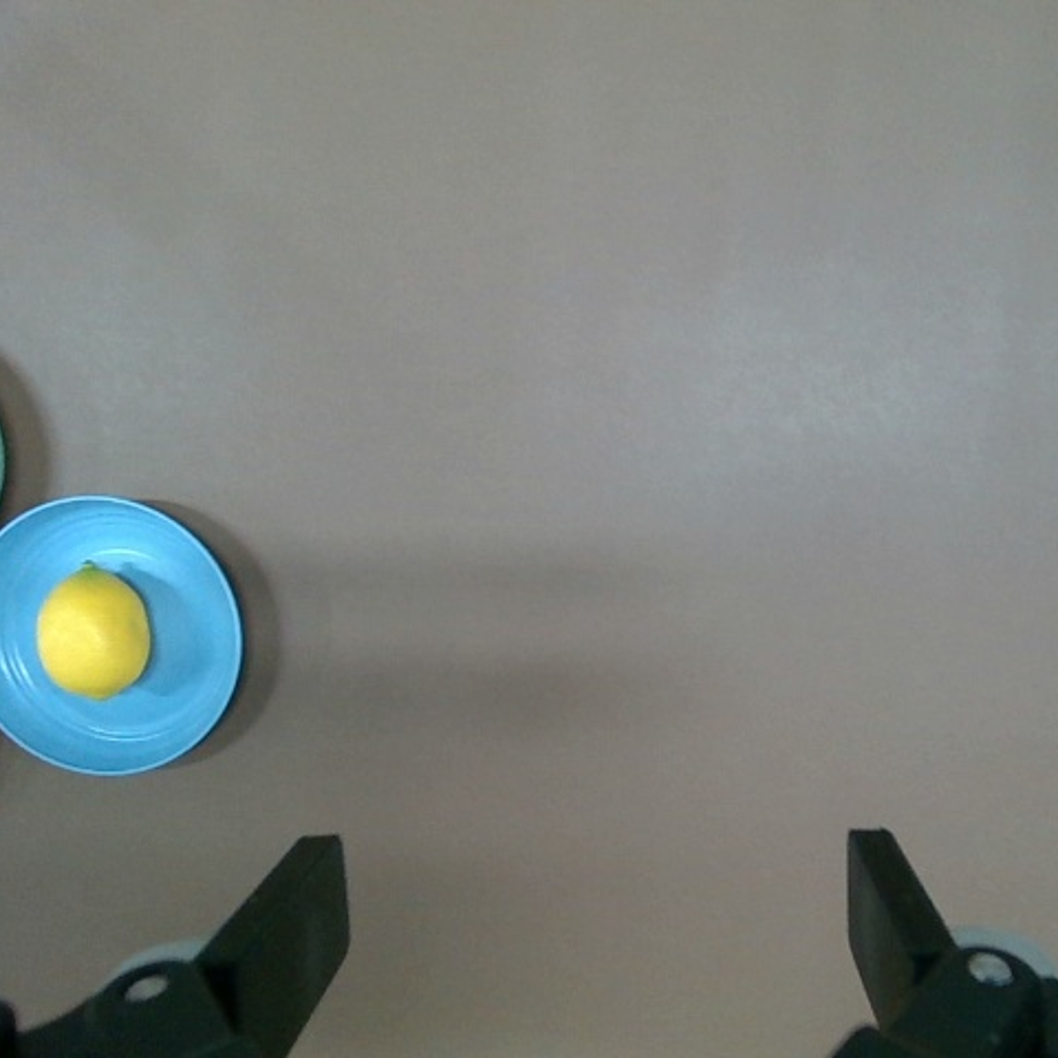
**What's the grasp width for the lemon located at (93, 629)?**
0.078m

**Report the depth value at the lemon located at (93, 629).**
0.559m

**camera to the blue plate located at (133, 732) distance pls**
0.615m

